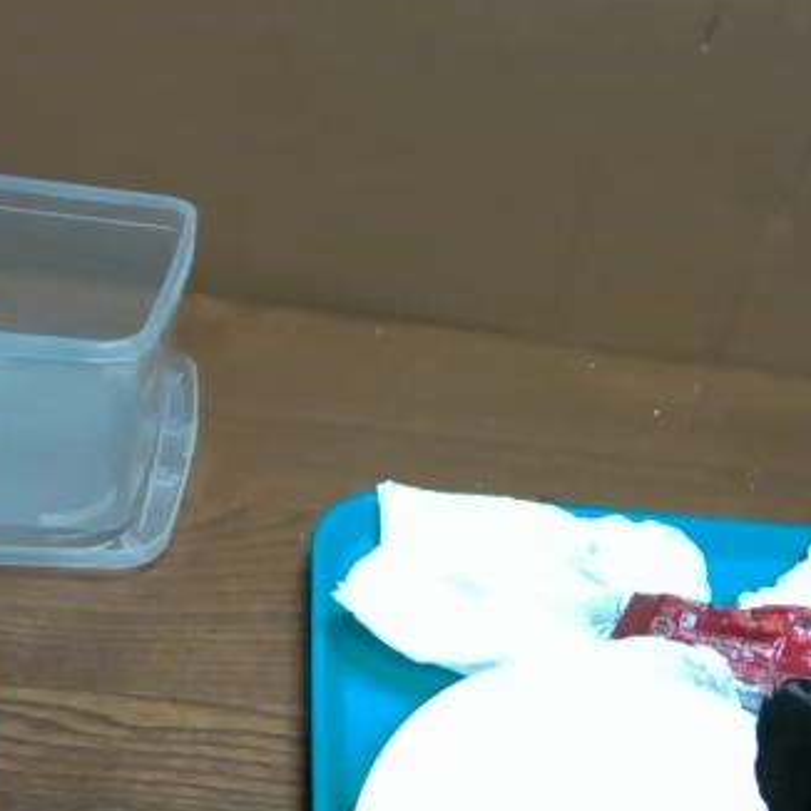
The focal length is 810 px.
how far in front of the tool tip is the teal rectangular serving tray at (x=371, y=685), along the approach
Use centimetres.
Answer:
Approx. 16.0 centimetres.
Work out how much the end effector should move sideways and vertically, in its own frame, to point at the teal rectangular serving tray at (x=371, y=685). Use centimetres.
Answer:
Left 0.2 centimetres and down 15.1 centimetres.
